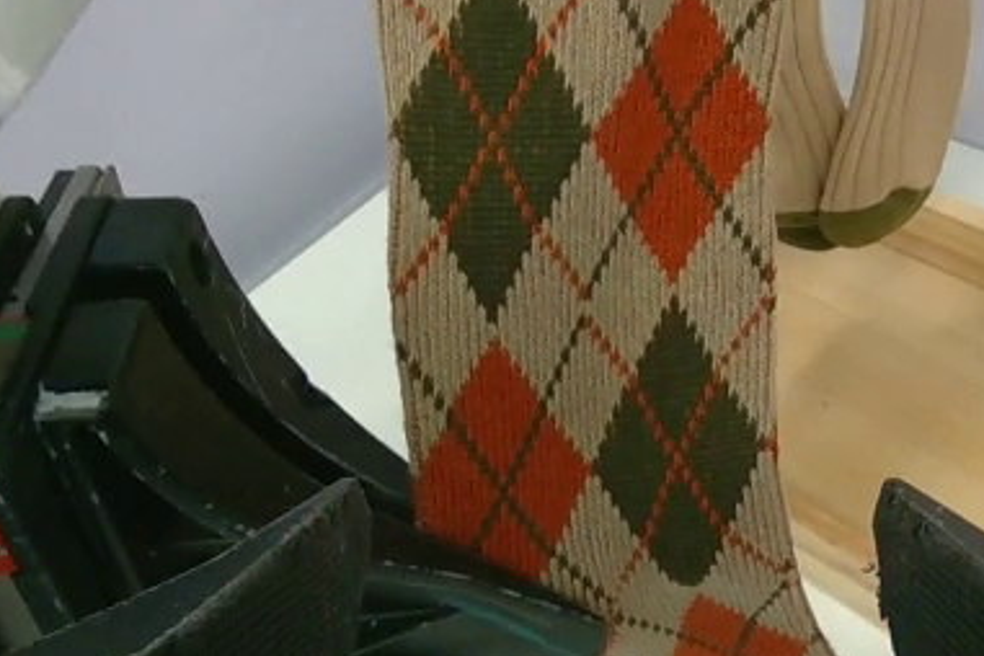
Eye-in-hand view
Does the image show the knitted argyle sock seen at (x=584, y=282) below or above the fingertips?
above
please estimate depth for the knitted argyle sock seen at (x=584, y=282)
~18.5 centimeters
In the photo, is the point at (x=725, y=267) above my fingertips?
yes
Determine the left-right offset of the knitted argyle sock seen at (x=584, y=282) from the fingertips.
0.6 centimeters to the left
